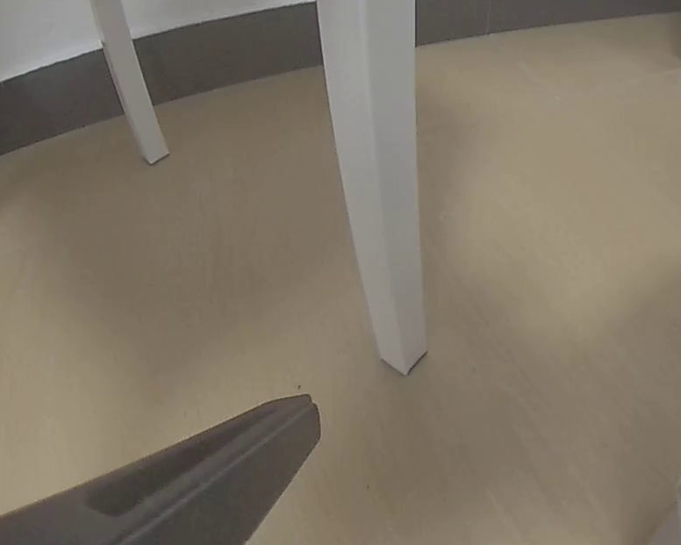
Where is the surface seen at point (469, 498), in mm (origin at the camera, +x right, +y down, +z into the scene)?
(71, 145, 272)

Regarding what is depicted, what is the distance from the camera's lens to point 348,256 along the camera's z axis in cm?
40.4

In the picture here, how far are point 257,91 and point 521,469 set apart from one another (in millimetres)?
532

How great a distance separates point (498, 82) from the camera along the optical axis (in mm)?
546

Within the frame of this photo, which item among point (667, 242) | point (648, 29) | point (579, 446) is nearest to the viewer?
point (579, 446)

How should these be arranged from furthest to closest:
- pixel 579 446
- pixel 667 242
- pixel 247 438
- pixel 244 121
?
1. pixel 244 121
2. pixel 667 242
3. pixel 579 446
4. pixel 247 438

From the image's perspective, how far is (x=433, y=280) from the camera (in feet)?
1.231

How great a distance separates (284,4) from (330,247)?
0.349 m

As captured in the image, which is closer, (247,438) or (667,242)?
(247,438)

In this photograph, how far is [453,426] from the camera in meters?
0.302

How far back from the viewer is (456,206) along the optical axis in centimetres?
42.0

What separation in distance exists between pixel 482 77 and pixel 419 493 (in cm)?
50.7

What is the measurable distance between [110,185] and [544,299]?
1.533 feet

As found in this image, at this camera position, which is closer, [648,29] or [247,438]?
[247,438]

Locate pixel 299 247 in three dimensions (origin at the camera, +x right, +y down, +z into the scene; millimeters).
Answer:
(-36, -22, 418)

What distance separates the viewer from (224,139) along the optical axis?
1.746ft

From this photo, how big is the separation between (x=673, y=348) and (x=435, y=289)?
0.659 feet

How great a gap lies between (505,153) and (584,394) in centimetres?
27.7

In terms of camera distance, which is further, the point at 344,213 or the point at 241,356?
the point at 344,213

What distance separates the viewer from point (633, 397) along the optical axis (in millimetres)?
281

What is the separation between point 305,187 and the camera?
464 millimetres

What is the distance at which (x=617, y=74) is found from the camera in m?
0.533

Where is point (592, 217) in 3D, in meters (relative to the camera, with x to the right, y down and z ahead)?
(0.237, -0.048, 0.384)
